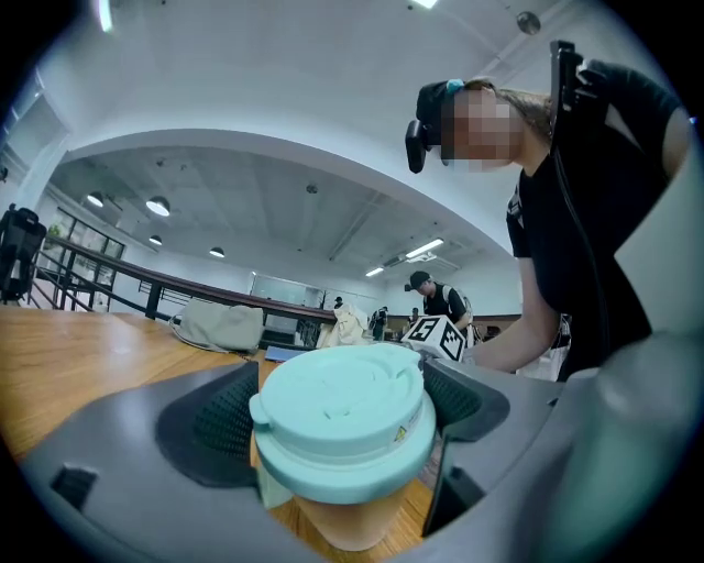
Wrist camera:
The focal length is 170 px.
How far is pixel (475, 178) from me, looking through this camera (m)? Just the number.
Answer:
1.79
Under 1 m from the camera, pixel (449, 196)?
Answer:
no
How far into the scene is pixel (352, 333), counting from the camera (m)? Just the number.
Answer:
0.87
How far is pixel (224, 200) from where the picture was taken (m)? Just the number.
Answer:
3.57
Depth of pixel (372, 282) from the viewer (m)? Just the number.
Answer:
6.28
